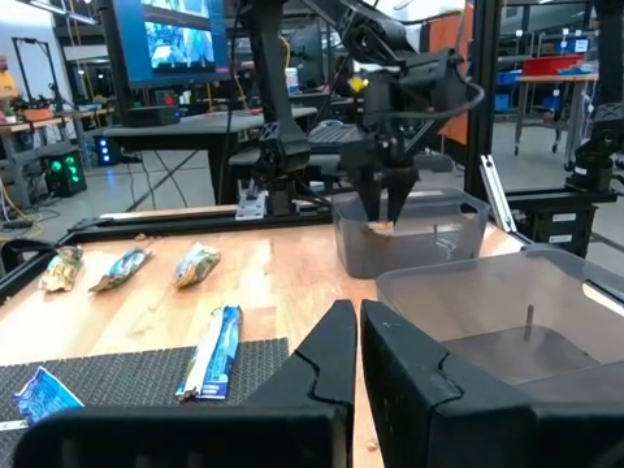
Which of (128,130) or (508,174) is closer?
(128,130)

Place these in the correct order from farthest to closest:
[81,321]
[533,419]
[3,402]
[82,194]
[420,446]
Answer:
[82,194] → [81,321] → [3,402] → [420,446] → [533,419]

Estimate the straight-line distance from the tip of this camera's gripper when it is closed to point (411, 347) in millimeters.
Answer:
34

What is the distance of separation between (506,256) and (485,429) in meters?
0.385

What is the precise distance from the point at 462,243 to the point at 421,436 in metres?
0.519

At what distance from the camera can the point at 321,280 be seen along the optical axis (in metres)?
0.541

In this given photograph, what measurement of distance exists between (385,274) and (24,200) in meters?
4.052

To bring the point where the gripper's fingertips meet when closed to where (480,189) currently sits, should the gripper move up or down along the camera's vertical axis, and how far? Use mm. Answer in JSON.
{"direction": "up", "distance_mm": 98}

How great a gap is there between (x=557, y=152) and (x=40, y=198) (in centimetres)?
469.6

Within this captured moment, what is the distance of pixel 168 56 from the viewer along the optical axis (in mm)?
1247

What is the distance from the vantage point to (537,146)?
408.6 cm

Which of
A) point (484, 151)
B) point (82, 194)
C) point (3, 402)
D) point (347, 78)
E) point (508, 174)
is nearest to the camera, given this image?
point (3, 402)

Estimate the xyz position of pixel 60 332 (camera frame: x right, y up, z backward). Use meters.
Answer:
(-0.275, -0.108, -0.458)

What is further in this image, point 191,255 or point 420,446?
point 191,255

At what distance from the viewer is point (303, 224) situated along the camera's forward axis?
0.748 meters

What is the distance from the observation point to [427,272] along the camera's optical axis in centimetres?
38.1

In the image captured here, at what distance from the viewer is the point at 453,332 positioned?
407 millimetres

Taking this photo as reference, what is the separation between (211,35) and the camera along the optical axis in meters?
1.447

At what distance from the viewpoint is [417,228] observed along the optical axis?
643 millimetres

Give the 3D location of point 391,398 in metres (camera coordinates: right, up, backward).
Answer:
(0.015, -0.031, -0.079)

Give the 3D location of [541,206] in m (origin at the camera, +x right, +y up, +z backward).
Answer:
(0.411, 0.050, -0.748)

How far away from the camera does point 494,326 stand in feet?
1.359

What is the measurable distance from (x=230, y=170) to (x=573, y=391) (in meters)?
0.921

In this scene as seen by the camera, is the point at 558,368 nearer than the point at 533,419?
No

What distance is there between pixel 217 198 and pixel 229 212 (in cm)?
31.2

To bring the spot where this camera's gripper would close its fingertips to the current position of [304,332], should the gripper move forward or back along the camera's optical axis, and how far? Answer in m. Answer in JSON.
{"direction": "forward", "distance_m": 0.323}

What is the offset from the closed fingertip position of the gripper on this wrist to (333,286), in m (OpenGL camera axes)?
(0.016, -0.045, -0.414)
